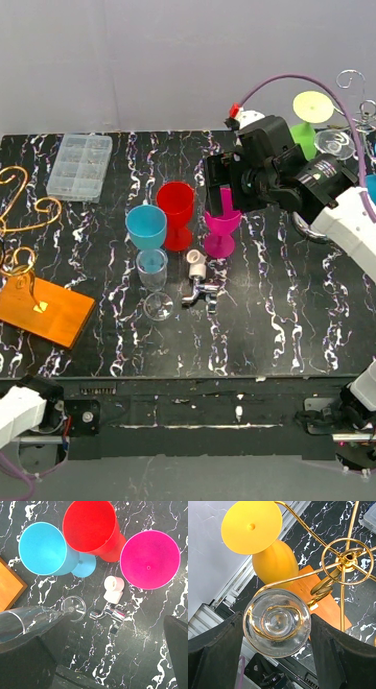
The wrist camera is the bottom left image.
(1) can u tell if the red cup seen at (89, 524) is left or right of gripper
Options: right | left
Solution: left
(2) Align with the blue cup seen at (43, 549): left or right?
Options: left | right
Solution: left
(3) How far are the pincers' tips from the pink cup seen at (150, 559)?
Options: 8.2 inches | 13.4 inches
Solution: 8.2 inches
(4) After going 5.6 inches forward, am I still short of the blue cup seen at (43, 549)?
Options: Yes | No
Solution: Yes
